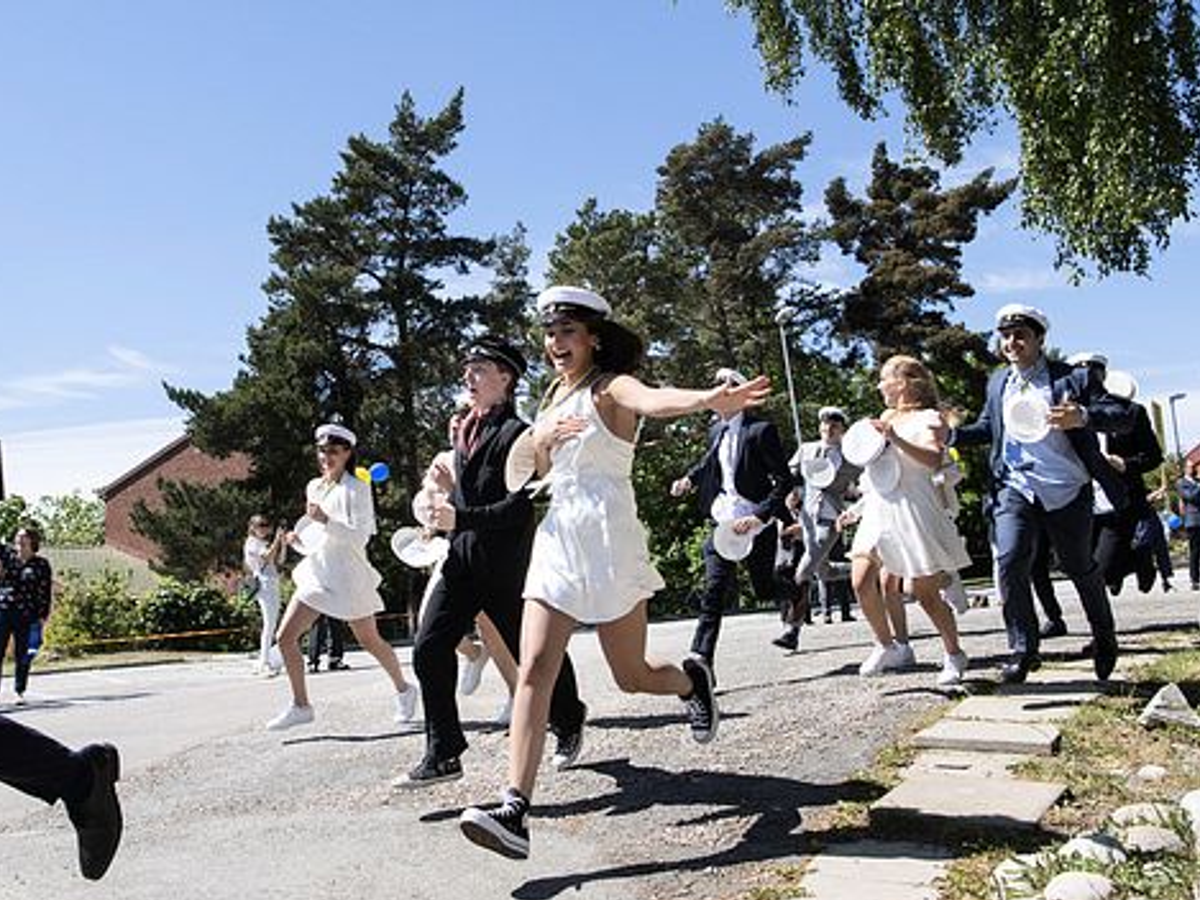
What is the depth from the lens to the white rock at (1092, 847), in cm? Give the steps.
Edge pixels: (1059, 848), (1126, 860)
True size across the view ~ 19.1 cm
Size in pixels = sqrt((1126 - 1059)**2 + (860 - 848)**2) = 68 px
Focal length ~ 1170 px
Distance = focal length * true size / size in pixels = 1170 * 19.1 / 68 = 328.6 cm
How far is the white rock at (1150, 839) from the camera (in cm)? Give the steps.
Edge pixels: (1122, 842), (1184, 842)
True size across the view ~ 17.9 cm
Size in pixels = 1184 - 1122 = 62 px
Distance = focal length * true size / size in pixels = 1170 * 17.9 / 62 = 337.8 cm
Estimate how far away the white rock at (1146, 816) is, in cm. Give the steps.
Edge pixels: (1110, 813), (1174, 812)
True size across the view ~ 20.0 cm
Size in pixels = sqrt((1174 - 1110)**2 + (813 - 812)**2) = 64 px
Distance = focal length * true size / size in pixels = 1170 * 20.0 / 64 = 365.6 cm
